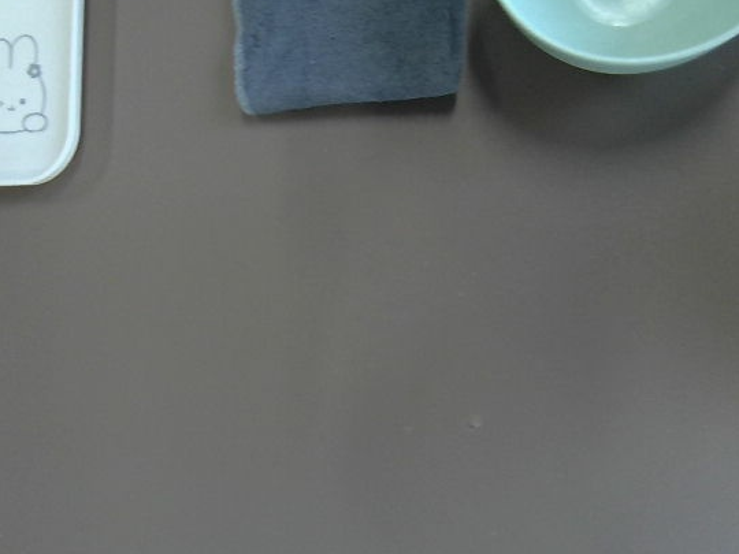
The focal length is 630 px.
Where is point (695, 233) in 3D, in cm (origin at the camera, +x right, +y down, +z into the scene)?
(15.6, -2.1, 30.3)

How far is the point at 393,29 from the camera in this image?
33.4 cm

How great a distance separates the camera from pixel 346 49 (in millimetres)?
339

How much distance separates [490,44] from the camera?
1.088 feet

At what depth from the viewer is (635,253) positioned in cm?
30.9

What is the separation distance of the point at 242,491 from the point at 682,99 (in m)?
0.31

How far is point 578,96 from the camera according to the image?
1.050ft

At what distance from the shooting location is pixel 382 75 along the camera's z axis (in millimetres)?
334

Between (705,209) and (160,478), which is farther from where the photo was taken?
(160,478)

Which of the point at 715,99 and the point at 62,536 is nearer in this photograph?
the point at 715,99

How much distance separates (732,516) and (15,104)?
1.517ft

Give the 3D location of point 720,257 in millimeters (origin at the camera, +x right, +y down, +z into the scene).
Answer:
(167, -9, 300)

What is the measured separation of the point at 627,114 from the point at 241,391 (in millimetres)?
249

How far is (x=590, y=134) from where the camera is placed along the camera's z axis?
31.7 centimetres

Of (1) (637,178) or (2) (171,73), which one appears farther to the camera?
(2) (171,73)

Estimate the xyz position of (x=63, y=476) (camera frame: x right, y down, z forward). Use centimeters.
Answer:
(-18.4, 12.0, 37.8)

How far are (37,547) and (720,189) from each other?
42.9cm

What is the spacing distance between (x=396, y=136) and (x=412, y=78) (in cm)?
3.0

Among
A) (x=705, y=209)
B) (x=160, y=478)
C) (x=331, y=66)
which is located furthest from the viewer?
(x=160, y=478)

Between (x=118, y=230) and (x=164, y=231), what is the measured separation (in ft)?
0.10

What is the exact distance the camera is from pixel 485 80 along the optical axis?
0.33 meters

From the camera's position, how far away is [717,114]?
0.996ft

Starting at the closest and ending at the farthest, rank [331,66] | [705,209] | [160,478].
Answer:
[705,209] < [331,66] < [160,478]
